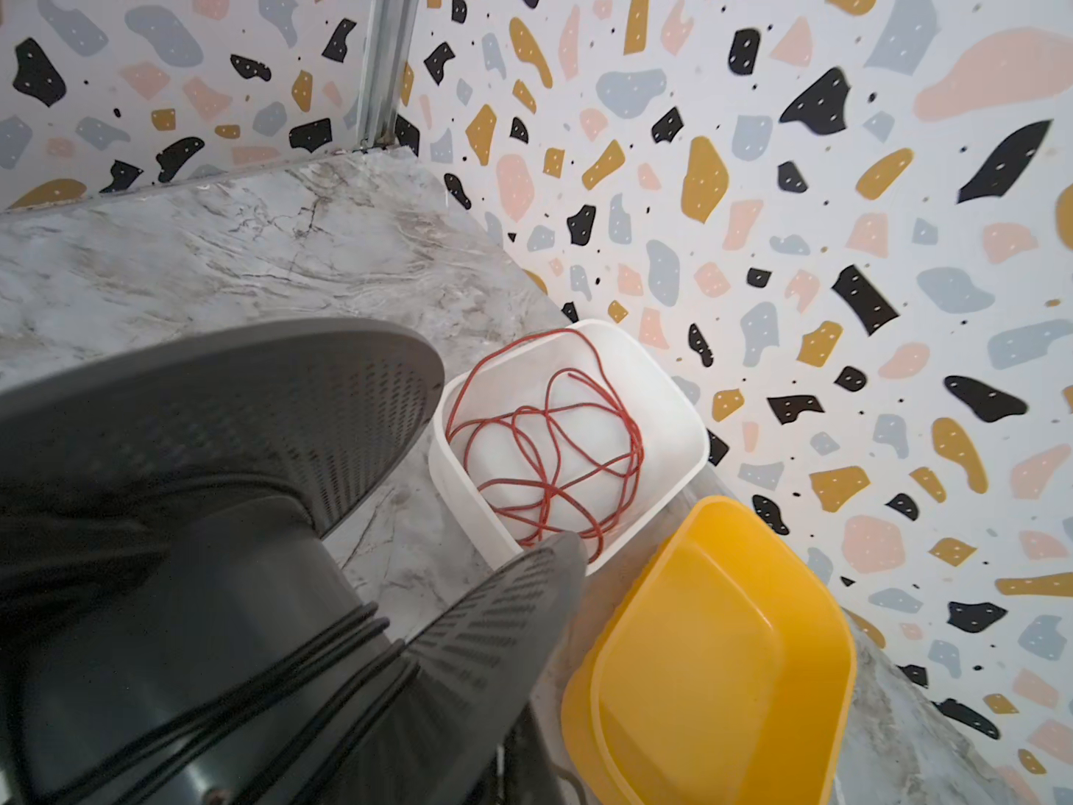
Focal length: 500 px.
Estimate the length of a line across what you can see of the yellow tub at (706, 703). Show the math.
Actual span ≈ 17.5 cm
Edge pixels: (609, 622), (831, 781)
Span in the image = √((831 - 609)² + (781 - 622)²) = 273 px
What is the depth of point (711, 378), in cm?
50.6
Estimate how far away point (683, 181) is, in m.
0.440
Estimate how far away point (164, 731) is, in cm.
9.3
